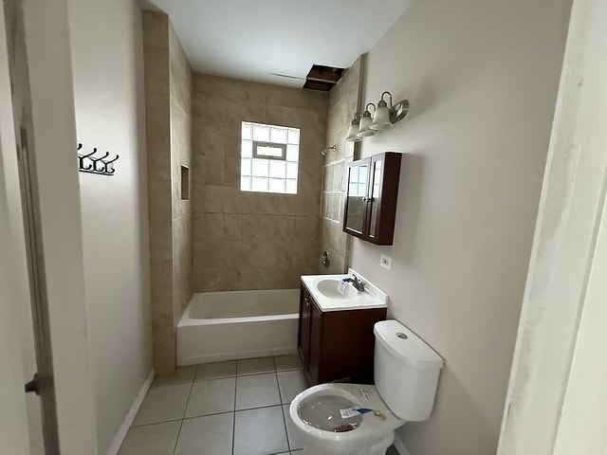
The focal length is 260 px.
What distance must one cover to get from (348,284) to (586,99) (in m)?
1.84

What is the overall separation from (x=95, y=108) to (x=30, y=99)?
3.54ft

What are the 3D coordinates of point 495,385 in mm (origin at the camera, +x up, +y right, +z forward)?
(-629, 765, 1016)

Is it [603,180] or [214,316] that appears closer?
[603,180]

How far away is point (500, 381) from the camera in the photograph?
1.00 m

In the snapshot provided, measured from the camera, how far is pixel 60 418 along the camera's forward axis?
462 millimetres

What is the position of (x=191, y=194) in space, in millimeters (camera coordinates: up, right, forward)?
(351, -1204, 2732)

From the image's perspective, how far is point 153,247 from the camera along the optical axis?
1963 mm

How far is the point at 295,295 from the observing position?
3.18m

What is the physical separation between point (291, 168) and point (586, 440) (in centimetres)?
296

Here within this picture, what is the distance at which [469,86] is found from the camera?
1.15 metres

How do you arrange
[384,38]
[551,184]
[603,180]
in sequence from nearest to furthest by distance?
[603,180]
[551,184]
[384,38]

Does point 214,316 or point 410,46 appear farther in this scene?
point 214,316

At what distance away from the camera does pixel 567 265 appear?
359 millimetres

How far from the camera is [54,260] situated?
1.46 feet

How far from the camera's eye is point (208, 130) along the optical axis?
2711 millimetres

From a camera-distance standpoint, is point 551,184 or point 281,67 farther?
point 281,67

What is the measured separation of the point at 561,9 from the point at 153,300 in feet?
8.80

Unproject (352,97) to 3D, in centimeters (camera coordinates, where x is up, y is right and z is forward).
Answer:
(118, 44, 230)

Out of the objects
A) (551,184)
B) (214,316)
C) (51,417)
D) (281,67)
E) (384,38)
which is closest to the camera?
(551,184)

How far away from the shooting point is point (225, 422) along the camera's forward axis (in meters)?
1.70

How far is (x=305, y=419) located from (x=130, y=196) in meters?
1.67

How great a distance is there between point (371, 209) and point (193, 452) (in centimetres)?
185
